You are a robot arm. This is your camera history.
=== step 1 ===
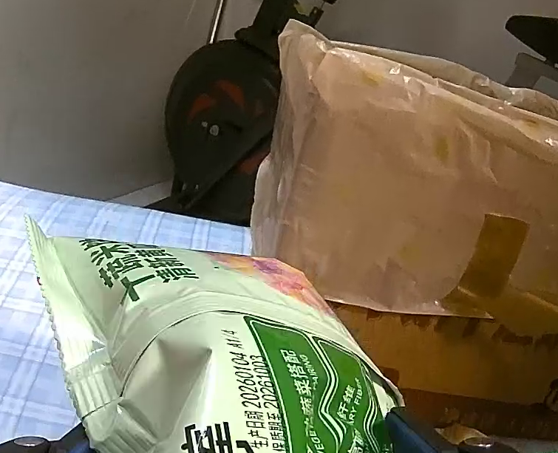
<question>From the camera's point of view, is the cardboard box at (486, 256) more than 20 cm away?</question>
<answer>yes</answer>
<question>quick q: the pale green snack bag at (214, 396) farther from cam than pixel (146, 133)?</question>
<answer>no</answer>
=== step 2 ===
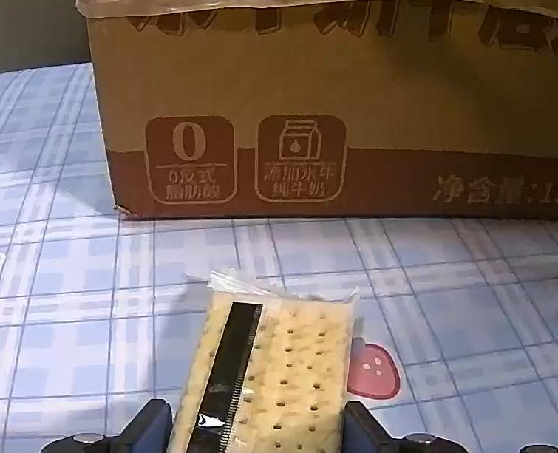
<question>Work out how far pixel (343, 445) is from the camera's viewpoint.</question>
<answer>13.5 cm</answer>
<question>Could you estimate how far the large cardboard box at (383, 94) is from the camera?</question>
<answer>21.1 cm</answer>
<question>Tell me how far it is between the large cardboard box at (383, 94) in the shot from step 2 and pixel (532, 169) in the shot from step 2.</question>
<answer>8.4 cm</answer>
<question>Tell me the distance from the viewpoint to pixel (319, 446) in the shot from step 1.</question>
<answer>10.8 cm</answer>
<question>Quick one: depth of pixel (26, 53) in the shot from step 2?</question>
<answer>124.8 cm</answer>
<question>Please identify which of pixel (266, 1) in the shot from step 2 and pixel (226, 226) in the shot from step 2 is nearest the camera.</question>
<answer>pixel (266, 1) in the shot from step 2</answer>
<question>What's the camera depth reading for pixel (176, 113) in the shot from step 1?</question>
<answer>149.7 cm</answer>
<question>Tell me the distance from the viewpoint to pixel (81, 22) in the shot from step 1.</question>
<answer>123.7 cm</answer>
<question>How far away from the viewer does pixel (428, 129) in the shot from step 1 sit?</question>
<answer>26.9 cm</answer>
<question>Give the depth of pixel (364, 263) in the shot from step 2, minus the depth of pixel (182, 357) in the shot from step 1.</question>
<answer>12.0 cm</answer>
